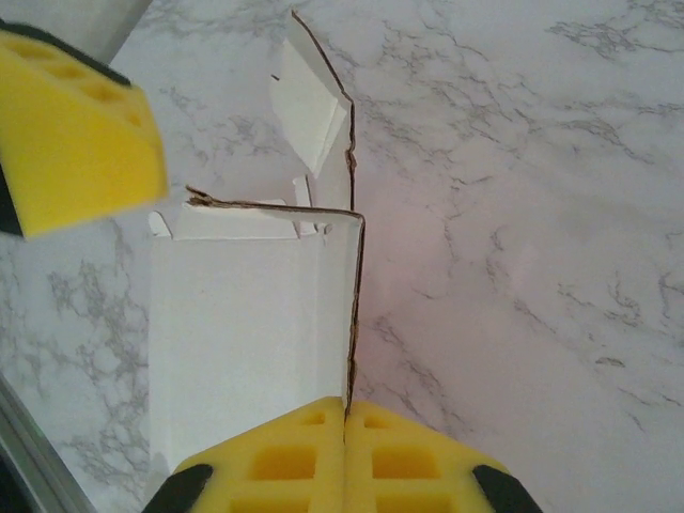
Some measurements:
[request] Compute the depth of the paper box at (241, 321) in camera coordinates.
[reply] ~278 mm
[request] Estimate how far from the lens the spot at (661, 203) is.
[reply] ~264 mm
[request] Give the depth of the spot at (680, 170) relative to the camera.
[reply] ~266 mm
[request] Between the spot at (504, 73) and the paper box at (241, 321), how far is it?
[reply] ~283 mm
[request] Is the spot at (3, 165) at less than 200 mm from the camera?
[reply] yes
[request] Tell me which of the spot at (609, 294) and the spot at (541, 43) sits nearer to the lens.
[reply] the spot at (609, 294)
[request] Of the two, the spot at (27, 91) and the spot at (504, 73), which one is farther back?
[reply] the spot at (504, 73)
